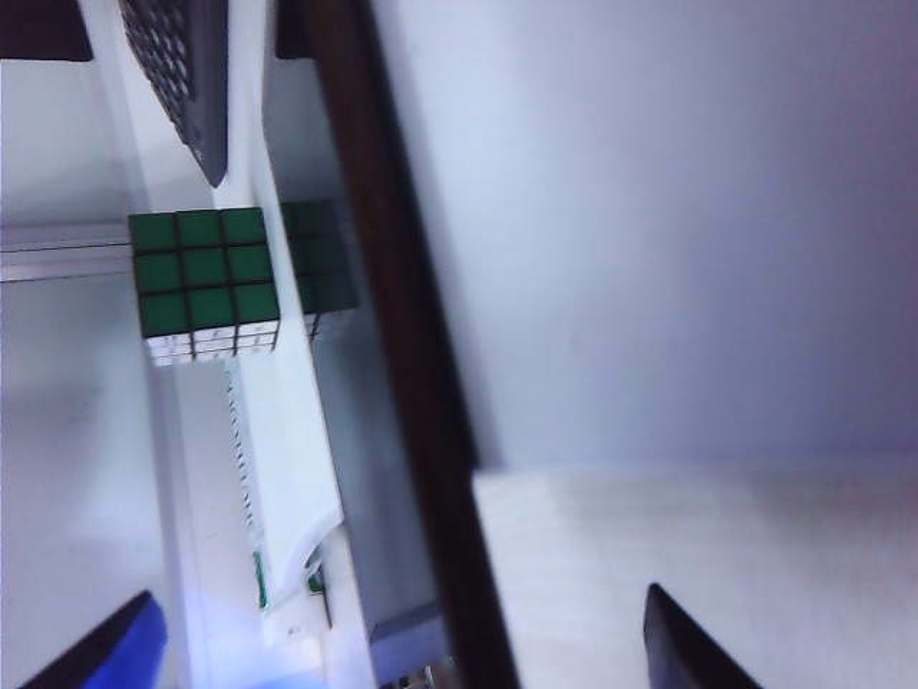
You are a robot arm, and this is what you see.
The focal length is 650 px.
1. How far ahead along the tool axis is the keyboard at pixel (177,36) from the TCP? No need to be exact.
~34 cm
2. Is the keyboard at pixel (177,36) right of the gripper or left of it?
left
